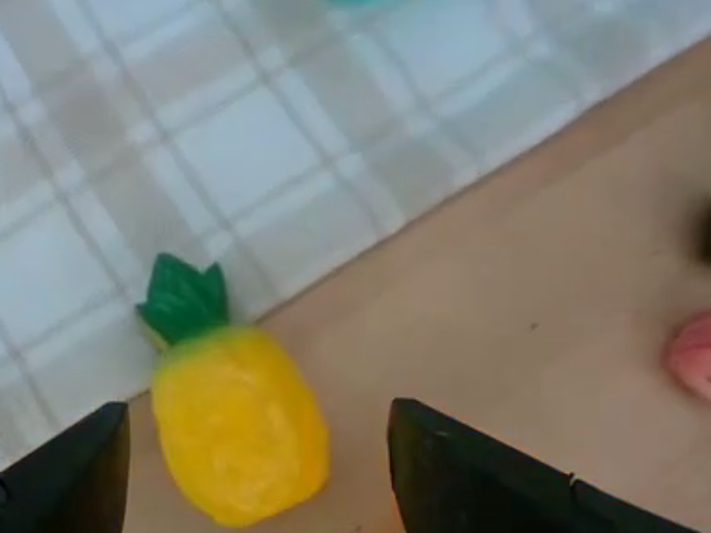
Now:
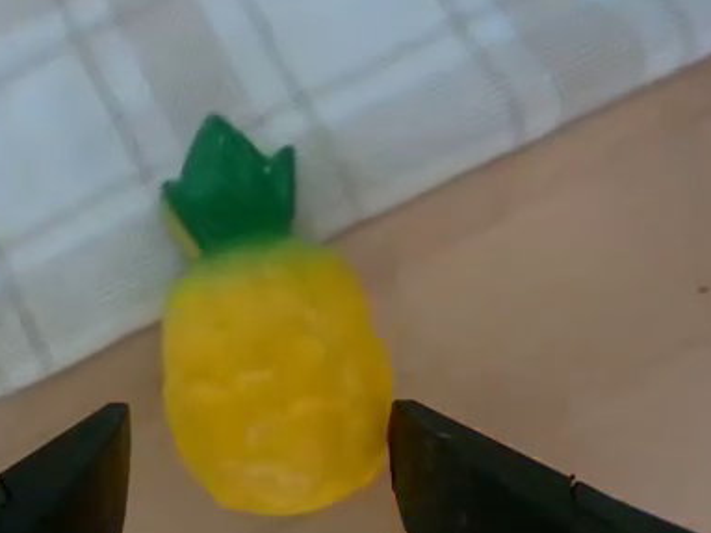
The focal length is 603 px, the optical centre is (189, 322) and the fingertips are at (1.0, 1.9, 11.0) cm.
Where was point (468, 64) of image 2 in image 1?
[336, 188]
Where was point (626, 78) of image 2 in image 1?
[443, 188]
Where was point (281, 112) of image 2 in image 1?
[212, 234]
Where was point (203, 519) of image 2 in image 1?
out of view
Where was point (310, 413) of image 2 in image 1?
[264, 445]
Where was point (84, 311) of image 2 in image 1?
[85, 392]
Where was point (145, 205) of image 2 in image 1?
[122, 311]
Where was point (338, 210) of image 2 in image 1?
[262, 297]
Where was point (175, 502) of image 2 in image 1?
[169, 527]
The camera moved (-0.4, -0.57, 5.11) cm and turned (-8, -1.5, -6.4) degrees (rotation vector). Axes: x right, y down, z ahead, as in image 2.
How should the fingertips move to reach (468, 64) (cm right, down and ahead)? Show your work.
In image 1: (336, 188)
Lens distortion: small
Corrected for the turn = (336, 188) rotated by (8, 1.5, 6.4) degrees = (379, 114)
Parallax in x = 379 - 468 = -89 px
Pixels from centre = 379 - 189 = 190 px
Depth = (focal length × move right - pixels from centre × move ahead) / parallax = (603 × (-0.4) - 190 × 5.11) / (-89) = (-241.2 - 970.9) / (-89) = -1212.1 / (-89) = 13.6 cm
Right of the camera = (x - centre x) × depth / focal length = (468 - 189) × 13.6 / 603 = 6.3 cm
Down from the camera = (y - centre y) × depth / focal length = (64 - 322) × 13.6 / 603 = -5.8 cm
From the fingertips = (right, down, depth) - fingertips = (6.3, -5.8, 13.6) - (1.0, 1.9, 11.0) = (5.3, -7.7, 2.6) cm
If I closed now, would that point be between the fingertips? no
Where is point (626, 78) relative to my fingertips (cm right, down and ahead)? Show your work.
In image 1: (443, 188)
Lens distortion: small
Corrected for the turn = (443, 188) rotated by (8, 1.5, 6.4) degrees = (491, 126)
Parallax in x = 491 - 626 = -135 px
Pixels from centre = 491 - 189 = 302 px
Depth = (focal length × move right - pixels from centre × move ahead) / parallax = (603 × (-0.4) - 302 × 5.11) / (-135) = (-241.2 - 1543.22) / (-135) = -1784.42 / (-135) = 13.2 cm
Right of the camera = (x - centre x) × depth / focal length = (626 - 189) × 13.2 / 603 = 9.6 cm
Down from the camera = (y - centre y) × depth / focal length = (78 - 322) × 13.2 / 603 = -5.3 cm
From the fingertips = (right, down, depth) - fingertips = (9.6, -5.3, 13.2) - (1.0, 1.9, 11.0) = (8.6, -7.2, 2.2) cm
If I closed now, would that point be between the fingertips? no
